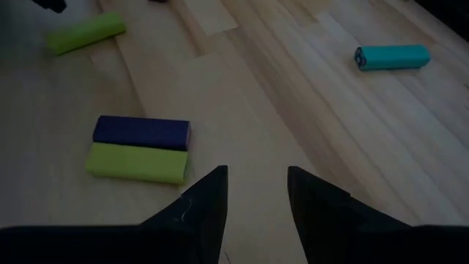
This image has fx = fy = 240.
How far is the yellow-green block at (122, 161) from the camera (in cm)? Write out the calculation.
Actual size: about 7.5 cm
Edges: (87, 158), (185, 168)
Size in the image = sqrt((185 - 87)^2 + (168 - 158)^2) = 99 px
Depth = focal length * actual size / size in the image = 240 * 7.5 / 99 = 18.2 cm
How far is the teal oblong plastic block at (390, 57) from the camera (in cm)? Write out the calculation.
Actual size: about 8.0 cm
Edges: (355, 58), (430, 56)
Size in the image = sqrt((430 - 355)^2 + (58 - 56)^2) = 75 px
Depth = focal length * actual size / size in the image = 240 * 8.0 / 75 = 25.6 cm
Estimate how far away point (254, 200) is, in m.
0.187
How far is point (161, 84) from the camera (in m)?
0.233
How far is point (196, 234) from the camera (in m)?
0.052
